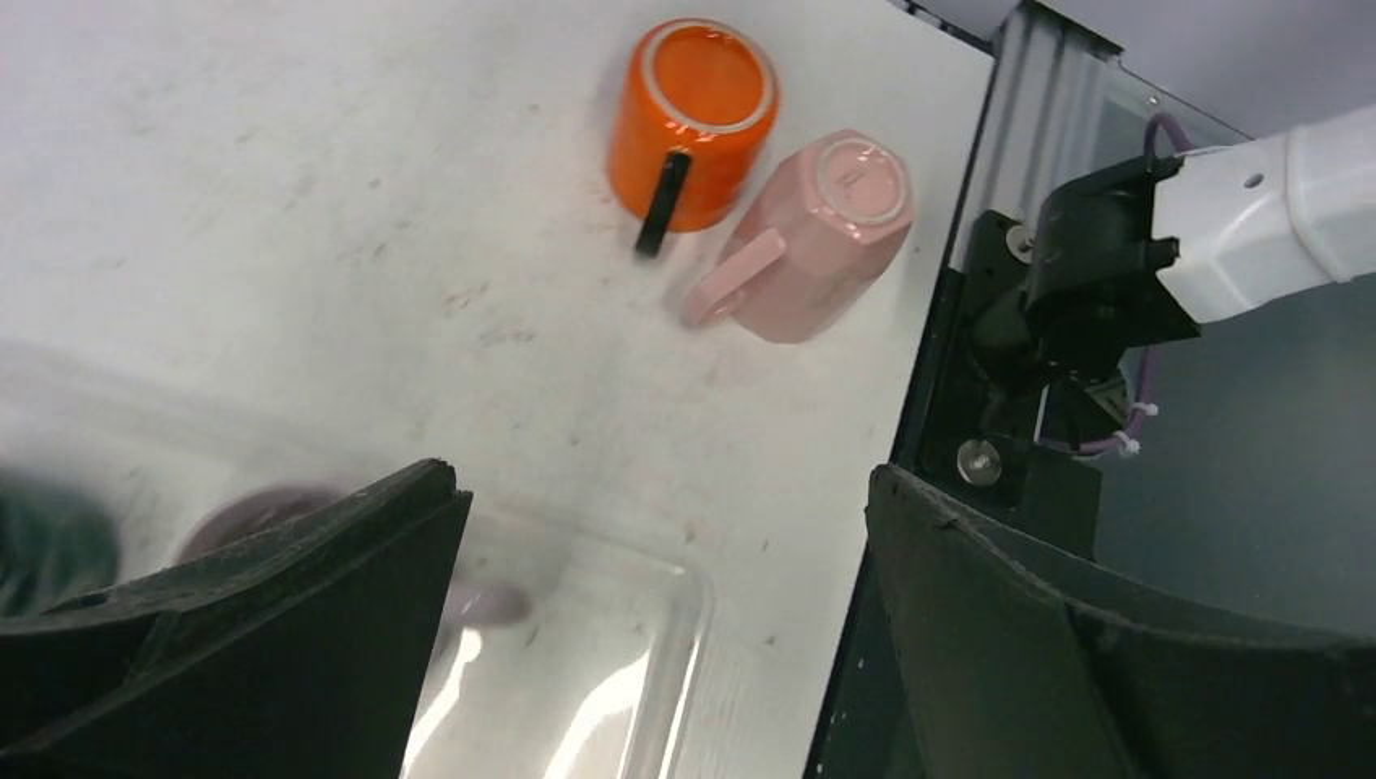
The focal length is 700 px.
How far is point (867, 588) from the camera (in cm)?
39.3
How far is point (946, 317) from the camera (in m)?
0.46
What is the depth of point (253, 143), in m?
0.39
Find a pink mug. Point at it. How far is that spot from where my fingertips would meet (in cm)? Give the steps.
Where the fingertips would meet: pixel (660, 478), depth ≈ 14.9 cm
Pink mug: pixel (823, 226), depth ≈ 32.9 cm
Ahead = object depth − fingertip depth = 32.9 − 14.9 = 18.0 cm
Right of the fingertips ≈ 7.0 cm
Down from the fingertips ≈ -9.7 cm
Straight-line distance = √(ahead² + right² + down²) = √(18.0² + 7.0² + (-9.7)²) = 21.6 cm
